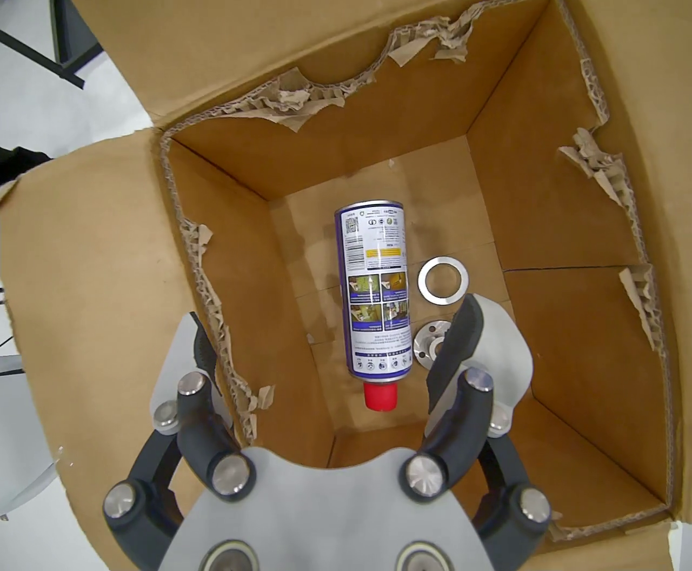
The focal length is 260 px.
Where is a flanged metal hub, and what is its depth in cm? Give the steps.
Position in the image: (430, 340)
Edges: (419, 362), (437, 320)
Apparent size = sqrt((437 - 419)^2 + (362 - 320)^2) = 46 px
Actual size: about 4.9 cm
Distance = focal length * actual size / apparent size = 260 * 4.9 / 46 = 27.7 cm
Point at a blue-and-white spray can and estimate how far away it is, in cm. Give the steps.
Position in the image: (376, 292)
Edges: (368, 200), (380, 411)
Apparent size = sqrt((380 - 368)^2 + (411 - 200)^2) = 211 px
Actual size: about 19.7 cm
Distance = focal length * actual size / apparent size = 260 * 19.7 / 211 = 24.3 cm
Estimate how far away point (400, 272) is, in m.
0.24
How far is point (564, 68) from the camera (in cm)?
13.2
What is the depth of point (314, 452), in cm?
24.6
